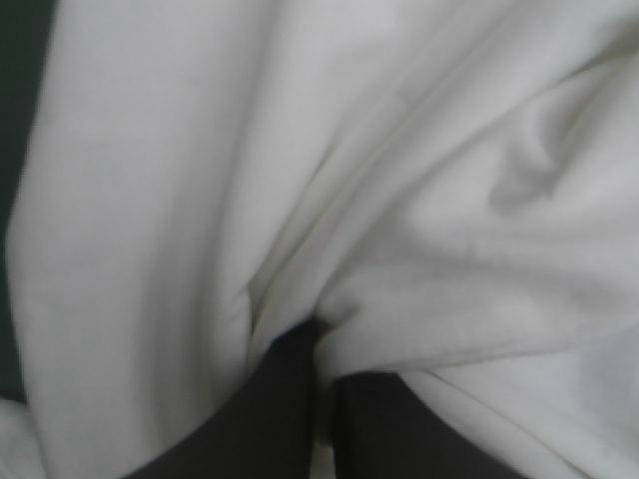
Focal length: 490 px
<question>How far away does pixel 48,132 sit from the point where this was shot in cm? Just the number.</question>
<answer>12</answer>
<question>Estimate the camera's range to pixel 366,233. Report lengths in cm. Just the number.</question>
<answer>10</answer>
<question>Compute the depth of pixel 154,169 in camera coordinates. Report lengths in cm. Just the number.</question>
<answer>12</answer>
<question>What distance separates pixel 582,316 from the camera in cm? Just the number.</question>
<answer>9</answer>
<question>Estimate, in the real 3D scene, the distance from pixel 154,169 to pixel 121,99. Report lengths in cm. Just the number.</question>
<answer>2</answer>
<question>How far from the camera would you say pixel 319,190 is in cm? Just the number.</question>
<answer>11</answer>
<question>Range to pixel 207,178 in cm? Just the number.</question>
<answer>12</answer>
